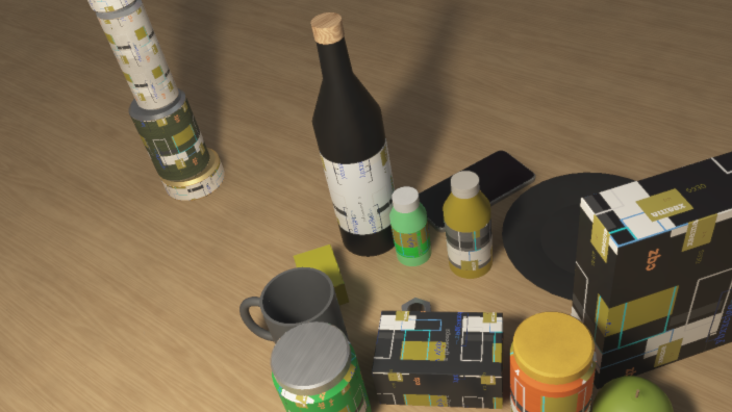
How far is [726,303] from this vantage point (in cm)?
65.2

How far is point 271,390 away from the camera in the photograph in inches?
29.68

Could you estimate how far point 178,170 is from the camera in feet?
3.151

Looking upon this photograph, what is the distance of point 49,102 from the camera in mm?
1246

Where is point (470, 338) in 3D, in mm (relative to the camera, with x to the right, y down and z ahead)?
(102, 130, 689)

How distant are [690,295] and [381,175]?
0.345 metres

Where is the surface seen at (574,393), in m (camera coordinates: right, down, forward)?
(0.174, 0.157, 0.581)

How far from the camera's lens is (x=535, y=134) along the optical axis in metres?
0.991

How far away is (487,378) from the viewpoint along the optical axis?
2.161 feet

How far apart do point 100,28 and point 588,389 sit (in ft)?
3.923

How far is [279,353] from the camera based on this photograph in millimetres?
640

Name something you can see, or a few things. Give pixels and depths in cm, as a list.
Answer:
- box (439,359): 67.7 cm
- can (140,56): 85.6 cm
- jar (321,386): 61.1 cm

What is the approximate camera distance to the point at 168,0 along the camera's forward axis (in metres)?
1.465

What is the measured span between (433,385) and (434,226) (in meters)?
0.252

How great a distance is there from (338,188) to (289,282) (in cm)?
12.6
